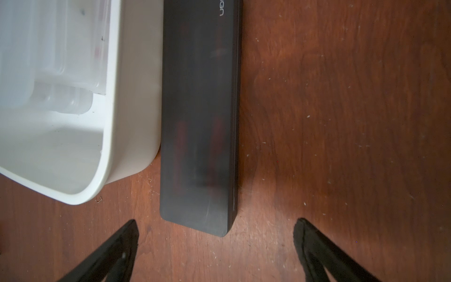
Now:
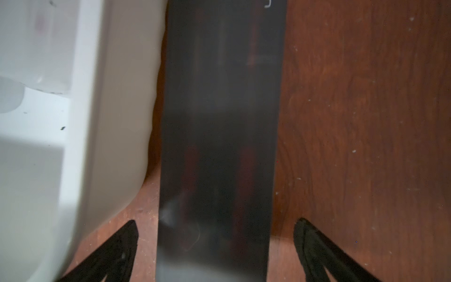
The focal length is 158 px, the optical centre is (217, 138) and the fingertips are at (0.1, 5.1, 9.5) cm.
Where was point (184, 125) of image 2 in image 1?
[175, 107]
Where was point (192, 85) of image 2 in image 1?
[178, 77]
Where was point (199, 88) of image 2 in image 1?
[183, 78]
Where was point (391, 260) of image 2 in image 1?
[347, 210]
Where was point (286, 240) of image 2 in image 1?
[257, 193]
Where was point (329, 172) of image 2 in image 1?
[288, 136]
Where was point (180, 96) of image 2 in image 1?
[171, 86]
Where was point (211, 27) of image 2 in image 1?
[190, 34]
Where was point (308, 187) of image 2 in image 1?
[272, 149]
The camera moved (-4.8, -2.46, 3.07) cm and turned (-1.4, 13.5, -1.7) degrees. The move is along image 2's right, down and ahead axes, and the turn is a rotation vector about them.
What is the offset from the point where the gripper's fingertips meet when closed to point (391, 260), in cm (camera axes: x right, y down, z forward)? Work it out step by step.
Match in image 1: (347, 210)
Lens distortion: small
Corrected for the turn = (347, 210) rotated by (1.4, -13.5, 1.7) degrees = (291, 199)
Shift in x = 291 - 391 = -100 px
Pixels from centre = 291 - 217 = 74 px
Depth = (focal length * move right - pixels from centre * move ahead) / shift = (158 * (-4.8) - 74 * 3.07) / (-100) = (-758.4 - 227.18) / (-100) = -985.58 / (-100) = 9.9 cm
Right of the camera: about 11.0 cm
Down from the camera: about 7.1 cm
From the fingertips = (right, down, depth) - fingertips = (11.0, 7.1, 9.9) - (0.1, 5.1, 9.5) = (10.9, 2.0, 0.4) cm
Would the fingertips close on that exact spot? no
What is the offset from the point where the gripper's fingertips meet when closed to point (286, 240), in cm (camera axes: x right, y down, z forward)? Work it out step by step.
Match in image 1: (257, 193)
Lens distortion: small
Corrected for the turn = (257, 193) rotated by (1.4, -13.5, 1.7) degrees = (217, 188)
Shift in x = 217 - 286 = -69 px
Pixels from centre = 217 - 217 = 0 px
Depth = (focal length * move right - pixels from centre * move ahead) / shift = (158 * (-4.8) - 0 * 3.07) / (-69) = (-758.4 - 0) / (-69) = -758.4 / (-69) = 11.0 cm
Right of the camera: about 4.8 cm
Down from the camera: about 6.6 cm
From the fingertips = (right, down, depth) - fingertips = (4.8, 6.6, 11.0) - (0.1, 5.1, 9.5) = (4.7, 1.5, 1.5) cm
Would the fingertips close on that exact spot? no
